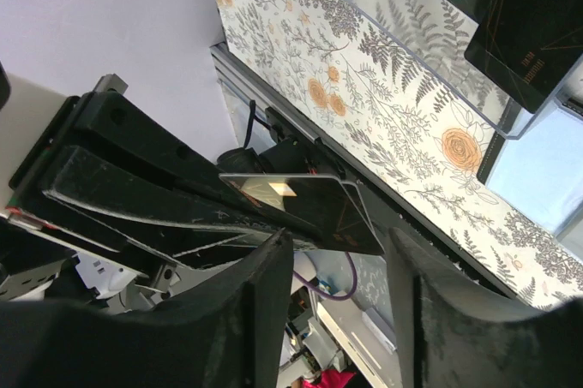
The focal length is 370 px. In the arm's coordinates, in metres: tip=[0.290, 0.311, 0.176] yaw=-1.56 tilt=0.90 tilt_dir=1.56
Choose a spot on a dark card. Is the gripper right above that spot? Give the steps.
Dark card: at (550, 13)
Going straight down, the gripper lands at: (526, 106)
Error right in the image ~ -0.006 m, ignoring height (the point only appears right of the landing spot because of the viewpoint)
Error up in the image ~ 0.049 m
Image right, in the arm's axes = (cos(yaw), sin(yaw)) = (cos(-1.56), sin(-1.56)) = (0.011, -1.000)
Image up, in the arm's axes = (-sin(yaw), cos(yaw)) = (1.000, 0.011)
Move = error right * image right + error up * image up = -0.006 * (0.011, -1.000) + 0.049 * (1.000, 0.011) = (0.049, 0.007) m
New position = tip + move = (0.290, 0.311) + (0.049, 0.007) = (0.339, 0.318) m
Length of the move = sqrt(0.049**2 + 0.007**2) = 0.049 m
Lined up (within 0.02 m)? 0.049 >= 0.02, so no
